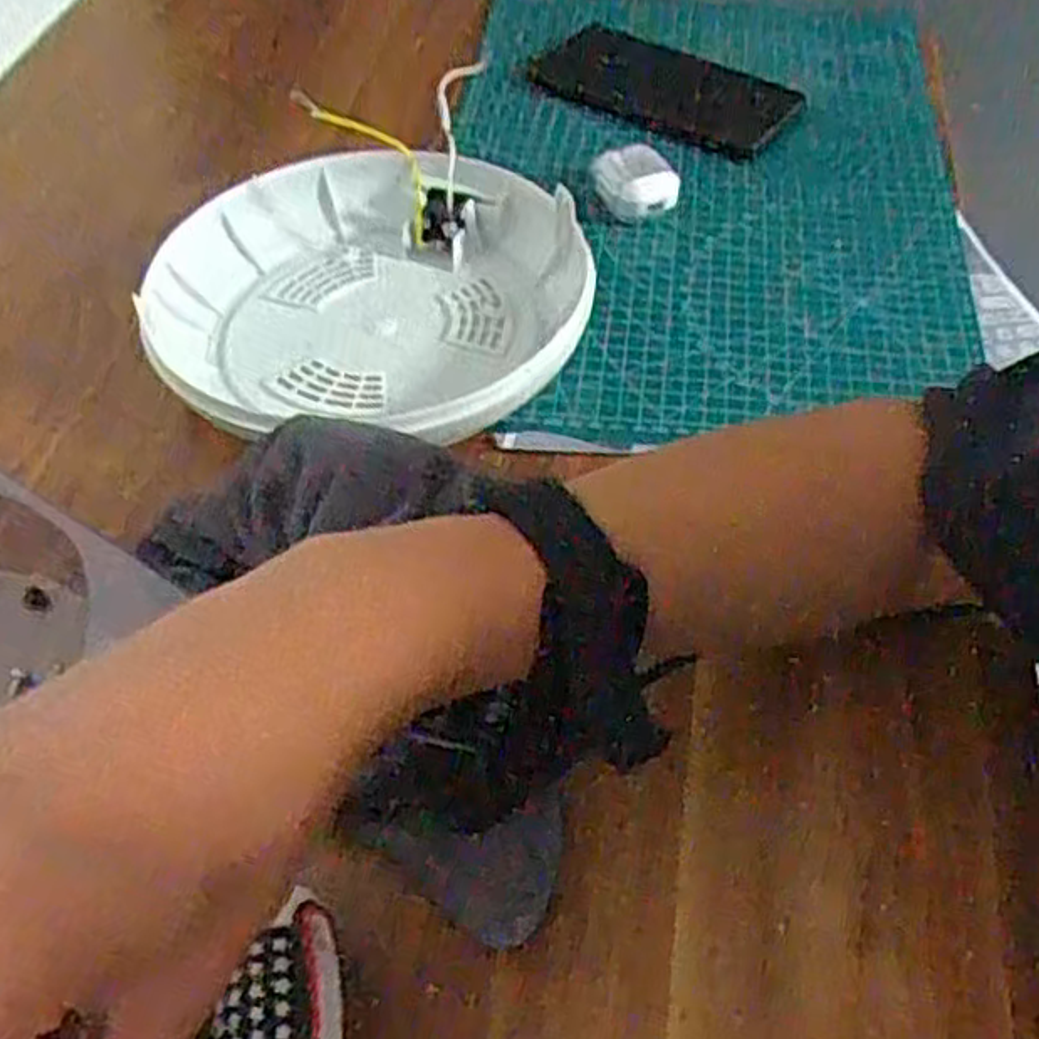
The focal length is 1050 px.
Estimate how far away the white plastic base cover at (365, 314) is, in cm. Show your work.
Opposite edges: (135, 294), (593, 308)
Physical size: about 21.8 cm
Size in pixels = sqrt((593 - 135)^2 + (308 - 294)^2) = 458 px
Depth = focal length * physical size / size in pixels = 1050 * 21.8 / 458 = 50.0 cm
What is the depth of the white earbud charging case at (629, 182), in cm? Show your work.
Opposite edges: (589, 182), (681, 182)
Physical size: about 5.0 cm
Size in pixels = 681 - 589 = 92 px
Depth = focal length * physical size / size in pixels = 1050 * 5.0 / 92 = 57.1 cm
